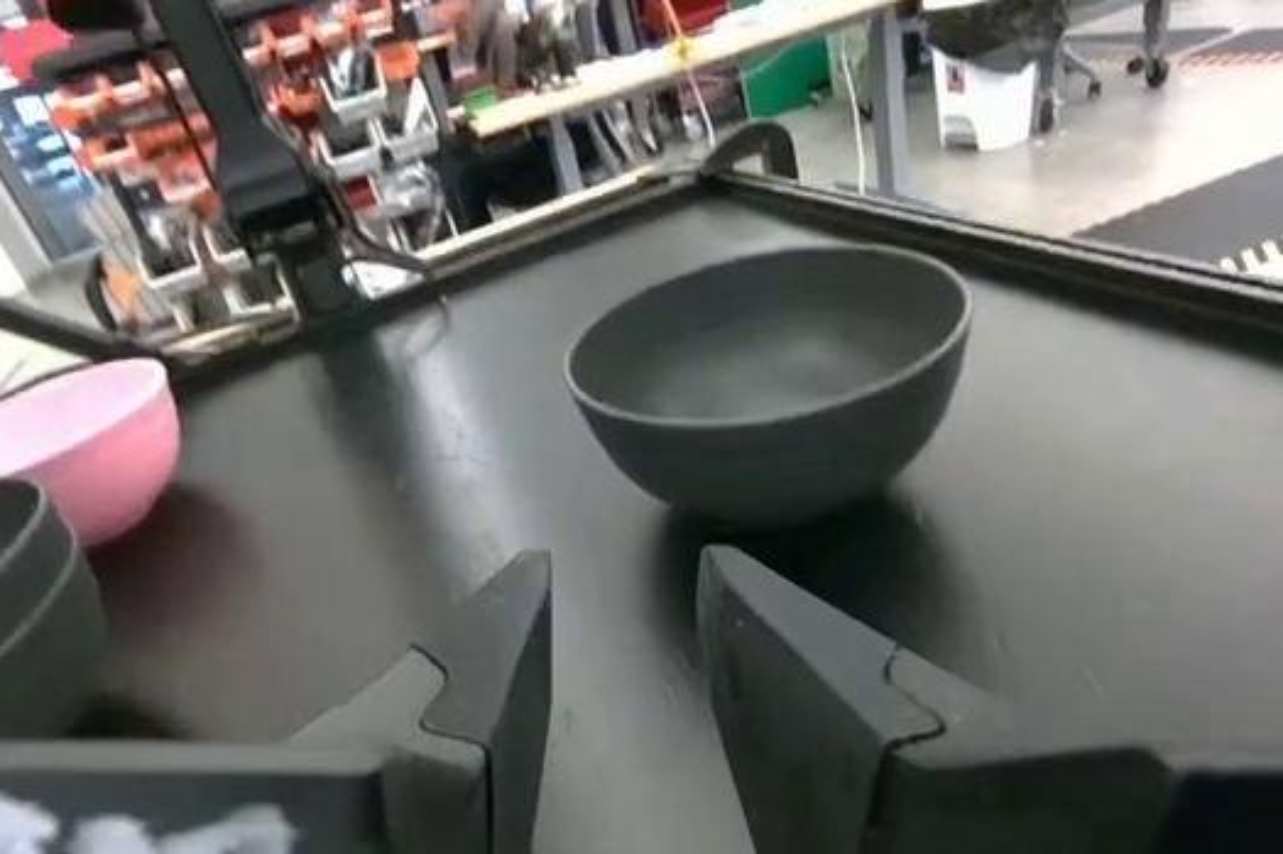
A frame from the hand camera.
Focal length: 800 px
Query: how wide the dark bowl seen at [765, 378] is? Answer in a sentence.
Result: The physical width of the dark bowl seen at [765, 378] comes out to 12.5 centimeters.
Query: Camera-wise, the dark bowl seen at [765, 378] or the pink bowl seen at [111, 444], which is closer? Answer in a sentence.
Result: Of the two, the dark bowl seen at [765, 378] and the pink bowl seen at [111, 444], the one nearest the camera is the dark bowl.
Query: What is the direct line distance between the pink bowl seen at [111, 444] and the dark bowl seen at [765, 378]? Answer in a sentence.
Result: The 3D distance between the pink bowl seen at [111, 444] and the dark bowl seen at [765, 378] comes to 34.3 centimeters.
